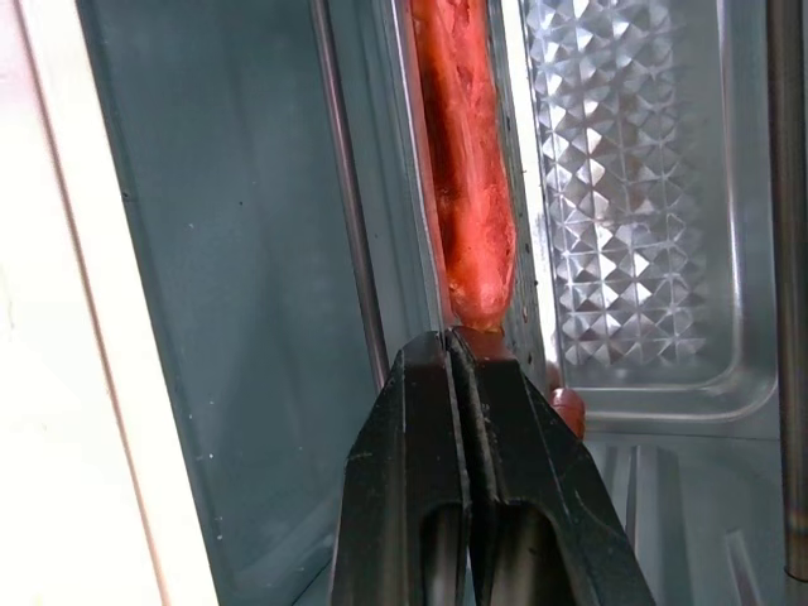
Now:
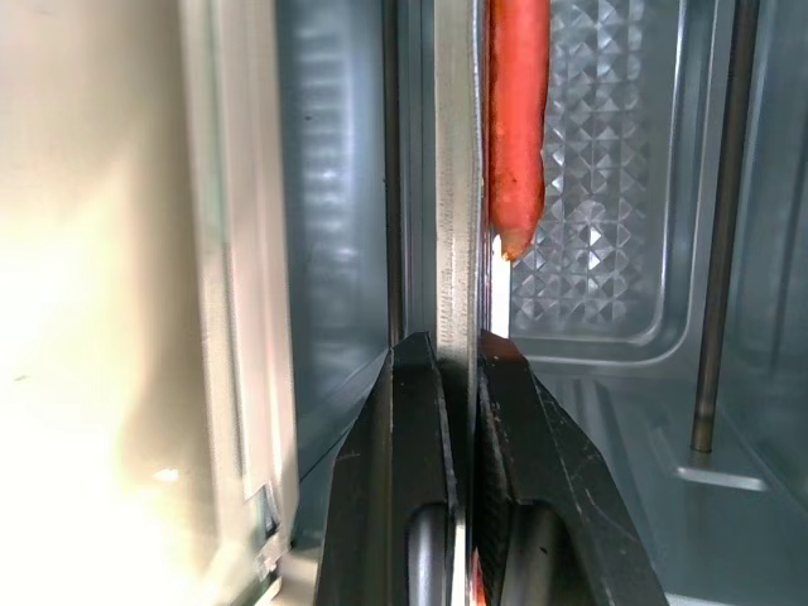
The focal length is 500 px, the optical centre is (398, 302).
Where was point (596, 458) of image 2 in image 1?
on the gripper
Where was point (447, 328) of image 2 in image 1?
moved
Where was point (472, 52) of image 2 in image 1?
moved
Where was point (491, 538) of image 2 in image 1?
on the gripper
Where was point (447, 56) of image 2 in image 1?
moved
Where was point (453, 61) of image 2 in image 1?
moved
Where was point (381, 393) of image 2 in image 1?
on the gripper
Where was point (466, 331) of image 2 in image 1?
moved
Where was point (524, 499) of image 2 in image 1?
on the gripper
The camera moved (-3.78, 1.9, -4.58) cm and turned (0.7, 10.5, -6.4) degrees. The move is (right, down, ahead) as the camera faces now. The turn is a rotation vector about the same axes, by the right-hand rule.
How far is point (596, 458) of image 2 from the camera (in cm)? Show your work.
Match in image 1: it moves with the camera, so can't triangulate
Depth by eye ≈ 6.5 cm
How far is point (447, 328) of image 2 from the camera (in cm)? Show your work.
Match in image 1: it moved, so can't triangulate
Depth by eye ≈ 7.4 cm
